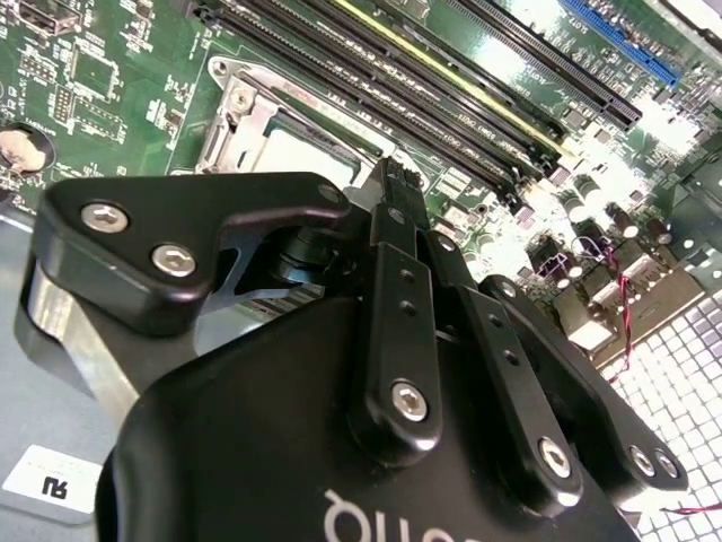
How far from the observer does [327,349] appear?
8.0cm

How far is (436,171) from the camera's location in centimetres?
19.9

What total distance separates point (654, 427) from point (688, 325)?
44 millimetres

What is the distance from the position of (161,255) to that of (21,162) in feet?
0.604

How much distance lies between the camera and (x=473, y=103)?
0.177m

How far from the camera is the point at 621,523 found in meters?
0.079

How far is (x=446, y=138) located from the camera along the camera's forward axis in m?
0.187

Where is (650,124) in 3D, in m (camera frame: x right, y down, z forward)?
(0.119, -0.059, 0.180)

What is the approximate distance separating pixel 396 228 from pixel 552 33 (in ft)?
0.348

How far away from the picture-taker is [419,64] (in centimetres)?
17.0

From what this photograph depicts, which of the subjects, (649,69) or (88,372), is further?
(649,69)

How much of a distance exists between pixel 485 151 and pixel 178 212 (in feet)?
0.461

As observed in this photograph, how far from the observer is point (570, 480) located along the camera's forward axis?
71 millimetres

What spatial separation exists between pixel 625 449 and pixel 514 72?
13.9cm

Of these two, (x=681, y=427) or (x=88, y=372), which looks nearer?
(x=88, y=372)

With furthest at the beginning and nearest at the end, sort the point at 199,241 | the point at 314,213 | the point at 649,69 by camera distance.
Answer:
the point at 649,69 > the point at 314,213 > the point at 199,241

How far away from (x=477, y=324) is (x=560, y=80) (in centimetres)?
11.5

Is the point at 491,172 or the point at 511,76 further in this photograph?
the point at 491,172

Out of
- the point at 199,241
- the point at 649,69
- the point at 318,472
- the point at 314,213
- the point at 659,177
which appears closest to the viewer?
the point at 318,472

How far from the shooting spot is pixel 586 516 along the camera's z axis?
75mm

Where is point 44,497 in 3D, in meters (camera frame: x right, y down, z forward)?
(-0.110, 0.080, 0.155)

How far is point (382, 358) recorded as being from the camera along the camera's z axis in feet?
0.241

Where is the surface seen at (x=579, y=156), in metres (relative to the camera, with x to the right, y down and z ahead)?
(0.089, -0.046, 0.179)
